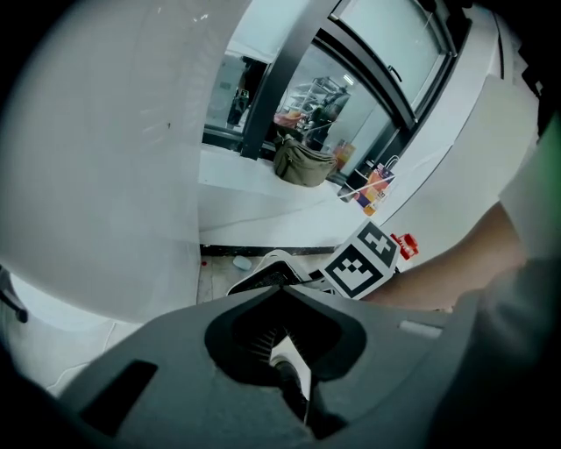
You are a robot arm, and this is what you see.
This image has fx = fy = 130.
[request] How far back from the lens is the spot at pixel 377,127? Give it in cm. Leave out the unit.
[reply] 75.4
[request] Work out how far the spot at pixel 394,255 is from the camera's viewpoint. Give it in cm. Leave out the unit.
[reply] 13.2
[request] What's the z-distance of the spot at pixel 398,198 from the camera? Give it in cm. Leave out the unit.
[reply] 72.2
